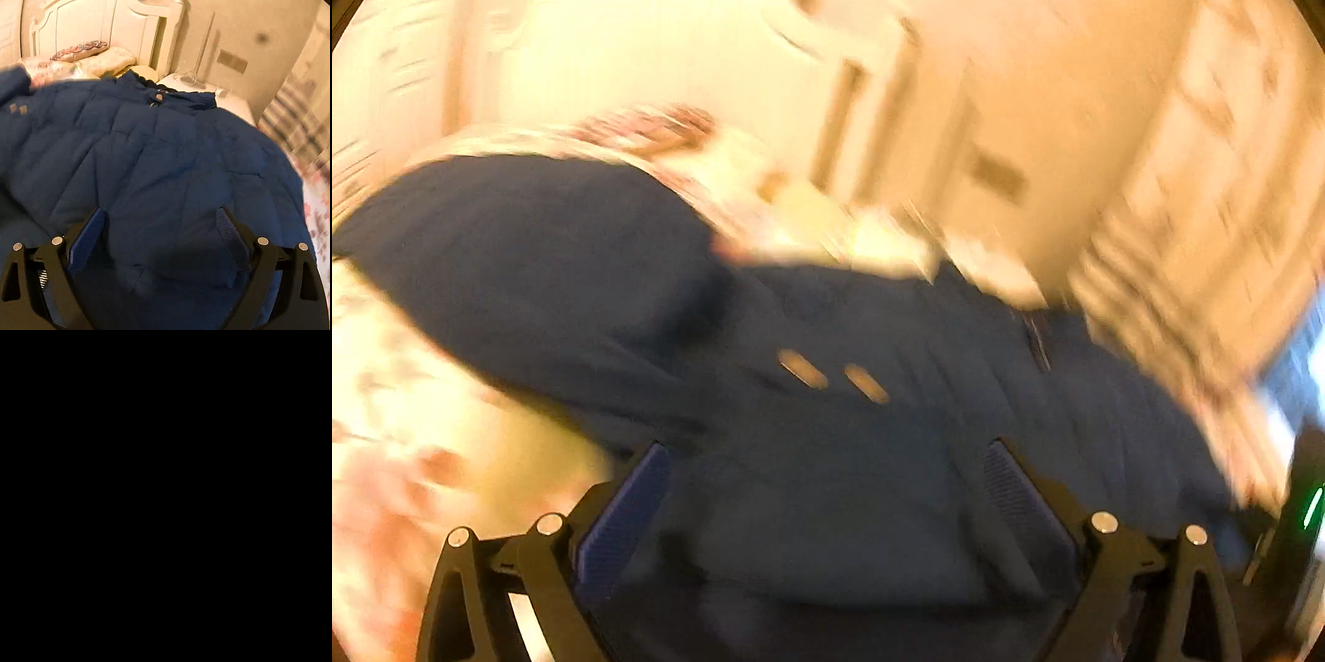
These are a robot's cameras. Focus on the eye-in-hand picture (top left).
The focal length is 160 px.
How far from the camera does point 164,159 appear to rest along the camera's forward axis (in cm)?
16.8

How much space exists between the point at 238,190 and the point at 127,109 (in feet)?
0.606

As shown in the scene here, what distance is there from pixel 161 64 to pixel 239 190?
936mm

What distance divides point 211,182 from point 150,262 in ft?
0.324

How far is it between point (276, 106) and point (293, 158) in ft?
1.492

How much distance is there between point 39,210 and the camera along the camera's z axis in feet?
0.333

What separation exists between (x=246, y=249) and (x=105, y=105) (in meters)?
0.240

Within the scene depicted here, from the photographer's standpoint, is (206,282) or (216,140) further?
(216,140)

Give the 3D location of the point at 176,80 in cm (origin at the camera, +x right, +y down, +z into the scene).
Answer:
(6.7, -47.2, 78.2)

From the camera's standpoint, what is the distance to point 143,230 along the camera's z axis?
114 mm

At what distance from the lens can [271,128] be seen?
60.3 cm

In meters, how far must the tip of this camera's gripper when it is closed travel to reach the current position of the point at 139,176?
0.040

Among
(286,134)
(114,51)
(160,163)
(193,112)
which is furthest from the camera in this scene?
(114,51)

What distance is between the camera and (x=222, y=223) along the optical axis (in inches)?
4.07

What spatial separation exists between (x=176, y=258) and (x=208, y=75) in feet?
3.263

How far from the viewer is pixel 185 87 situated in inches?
28.74

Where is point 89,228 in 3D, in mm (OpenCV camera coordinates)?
(-46, 39, 83)

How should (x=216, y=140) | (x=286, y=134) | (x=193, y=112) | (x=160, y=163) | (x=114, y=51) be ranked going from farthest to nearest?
(x=114, y=51) → (x=286, y=134) → (x=193, y=112) → (x=216, y=140) → (x=160, y=163)

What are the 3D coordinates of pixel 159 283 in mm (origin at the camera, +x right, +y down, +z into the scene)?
(-3, 86, 90)

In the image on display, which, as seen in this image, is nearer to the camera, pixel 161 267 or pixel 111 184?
pixel 161 267

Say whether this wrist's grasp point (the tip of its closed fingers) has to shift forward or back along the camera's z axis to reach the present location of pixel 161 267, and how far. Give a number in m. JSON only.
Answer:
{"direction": "back", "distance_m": 0.031}

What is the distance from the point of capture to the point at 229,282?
0.304ft

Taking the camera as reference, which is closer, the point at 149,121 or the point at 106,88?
the point at 149,121

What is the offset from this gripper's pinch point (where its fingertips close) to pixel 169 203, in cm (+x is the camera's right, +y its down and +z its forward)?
(0.6, -0.4, 0.5)

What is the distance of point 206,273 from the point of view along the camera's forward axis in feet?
0.319

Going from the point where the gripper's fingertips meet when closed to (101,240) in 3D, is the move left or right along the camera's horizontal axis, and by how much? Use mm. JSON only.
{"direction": "left", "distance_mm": 47}

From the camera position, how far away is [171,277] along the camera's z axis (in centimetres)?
9.4
